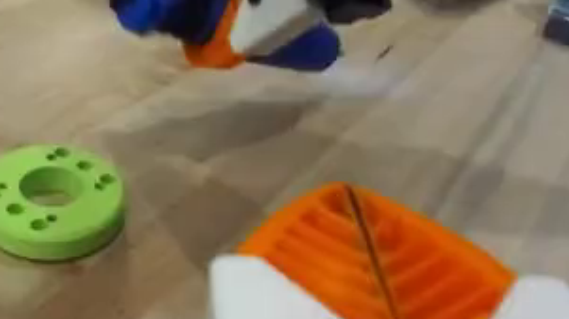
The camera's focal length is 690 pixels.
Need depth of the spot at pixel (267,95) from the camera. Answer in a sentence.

The z-distance from the camera to the spot at pixel (267,95) is 56.9cm.

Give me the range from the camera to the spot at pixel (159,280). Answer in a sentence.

The spot at pixel (159,280) sits 37.8cm from the camera.

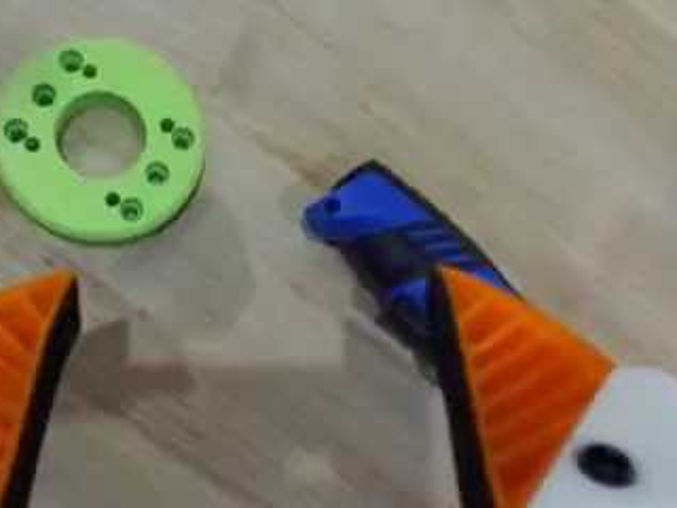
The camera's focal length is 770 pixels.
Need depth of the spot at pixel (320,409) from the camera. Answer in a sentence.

The z-distance from the camera to the spot at pixel (320,409) is 34.3cm.

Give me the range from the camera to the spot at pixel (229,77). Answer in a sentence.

The spot at pixel (229,77) sits 35.6cm from the camera.

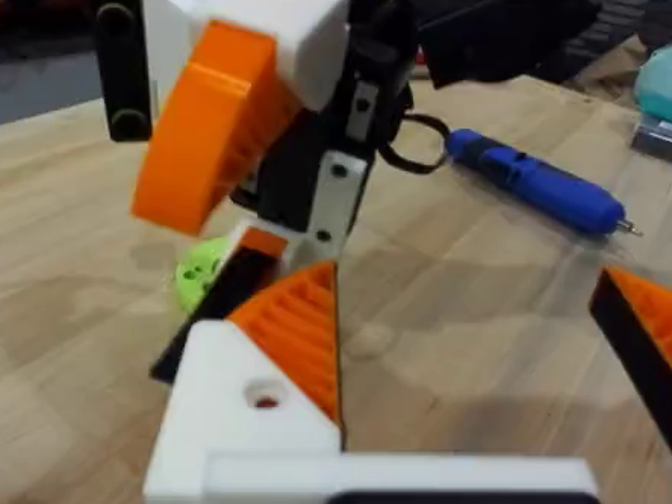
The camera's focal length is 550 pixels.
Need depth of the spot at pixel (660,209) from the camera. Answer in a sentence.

The z-distance from the camera to the spot at pixel (660,209) is 60.6cm.

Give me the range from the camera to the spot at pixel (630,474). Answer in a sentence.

The spot at pixel (630,474) sits 33.0cm from the camera.

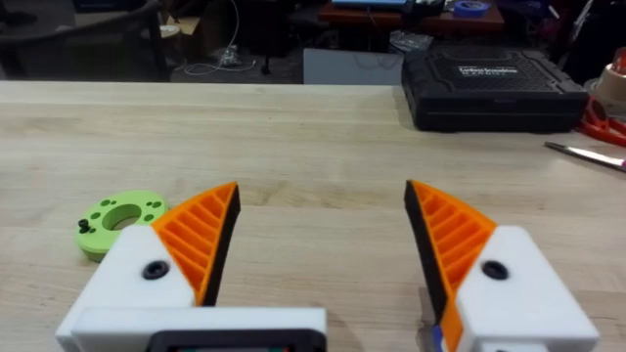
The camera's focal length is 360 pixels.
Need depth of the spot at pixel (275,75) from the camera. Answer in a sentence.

The z-distance from the camera to the spot at pixel (275,75) is 276.4cm.

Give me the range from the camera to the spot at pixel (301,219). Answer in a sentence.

The spot at pixel (301,219) sits 38.8cm from the camera.

